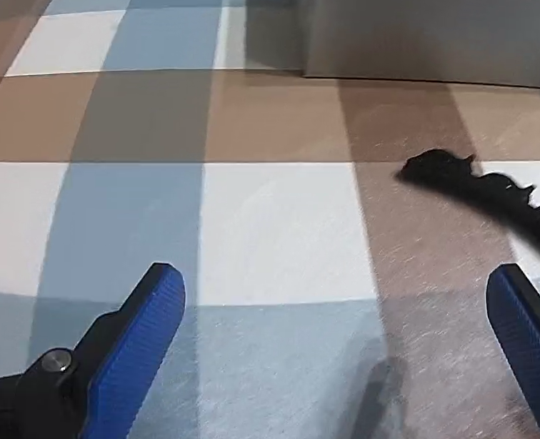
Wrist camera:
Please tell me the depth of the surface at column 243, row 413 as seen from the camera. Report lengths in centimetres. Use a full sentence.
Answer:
From where the picture was taken, the surface at column 243, row 413 is about 13.3 centimetres away.
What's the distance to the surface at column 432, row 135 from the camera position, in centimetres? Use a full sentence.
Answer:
From the viewpoint of this photo, the surface at column 432, row 135 is 19.8 centimetres away.
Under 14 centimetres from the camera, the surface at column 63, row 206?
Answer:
no
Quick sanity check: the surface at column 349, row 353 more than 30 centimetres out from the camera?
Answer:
no
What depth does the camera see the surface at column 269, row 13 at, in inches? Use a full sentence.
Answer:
Seen from the camera, the surface at column 269, row 13 lies at a depth of 9.8 inches.
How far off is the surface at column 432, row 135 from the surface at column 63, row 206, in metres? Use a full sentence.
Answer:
The segment joining the surface at column 63, row 206 and the surface at column 432, row 135 has a length of 0.171 metres.
